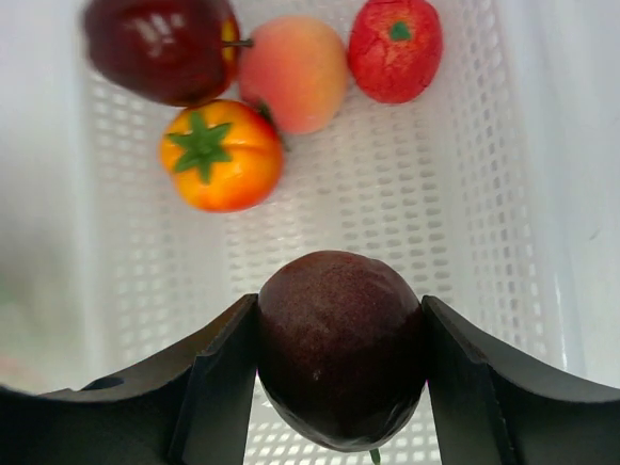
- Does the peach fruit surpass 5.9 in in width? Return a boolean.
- False
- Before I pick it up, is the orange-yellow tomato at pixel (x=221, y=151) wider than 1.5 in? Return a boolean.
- True
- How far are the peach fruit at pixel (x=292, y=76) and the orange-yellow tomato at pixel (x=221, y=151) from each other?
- 2.5 in
